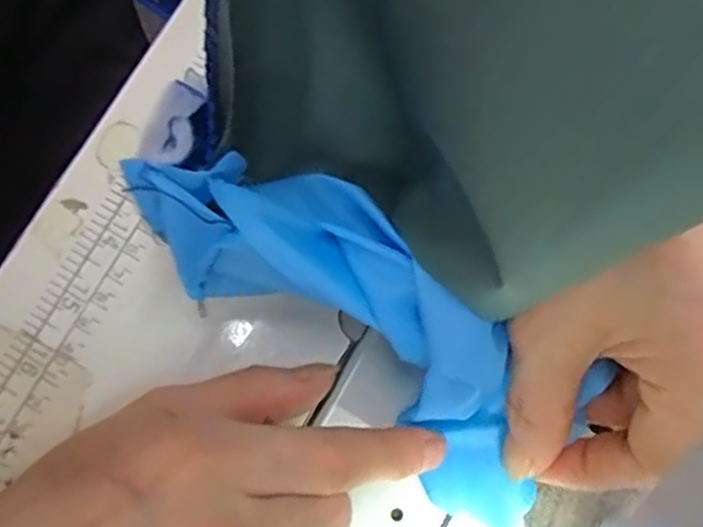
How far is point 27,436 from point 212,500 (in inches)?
3.51

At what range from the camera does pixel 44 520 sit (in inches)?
7.10

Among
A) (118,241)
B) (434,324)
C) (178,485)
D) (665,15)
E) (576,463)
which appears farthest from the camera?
(118,241)

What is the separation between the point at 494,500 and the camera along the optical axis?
0.229 metres

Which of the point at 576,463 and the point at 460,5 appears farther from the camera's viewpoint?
the point at 576,463

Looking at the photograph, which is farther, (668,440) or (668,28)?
(668,440)

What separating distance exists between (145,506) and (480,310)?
3.83 inches

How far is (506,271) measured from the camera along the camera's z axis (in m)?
0.159

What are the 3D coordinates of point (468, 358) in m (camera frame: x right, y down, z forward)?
(0.031, 0.026, 0.195)

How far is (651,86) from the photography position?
4.78 inches

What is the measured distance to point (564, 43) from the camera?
12.5cm

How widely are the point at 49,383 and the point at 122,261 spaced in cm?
4.8

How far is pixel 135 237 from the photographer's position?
24.3 cm

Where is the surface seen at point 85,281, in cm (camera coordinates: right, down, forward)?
(-9.2, 0.6, 23.8)

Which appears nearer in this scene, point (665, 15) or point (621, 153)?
point (665, 15)

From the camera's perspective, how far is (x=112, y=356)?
0.234 metres

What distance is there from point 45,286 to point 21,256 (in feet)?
0.047

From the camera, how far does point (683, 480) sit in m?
0.190

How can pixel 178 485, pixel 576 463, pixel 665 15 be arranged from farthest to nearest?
1. pixel 576 463
2. pixel 178 485
3. pixel 665 15

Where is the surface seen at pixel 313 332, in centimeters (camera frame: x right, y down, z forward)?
(-1.3, 2.4, 24.1)

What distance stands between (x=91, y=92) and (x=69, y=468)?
294mm

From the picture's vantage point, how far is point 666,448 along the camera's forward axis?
0.619 ft

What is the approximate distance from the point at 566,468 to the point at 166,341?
0.437 ft
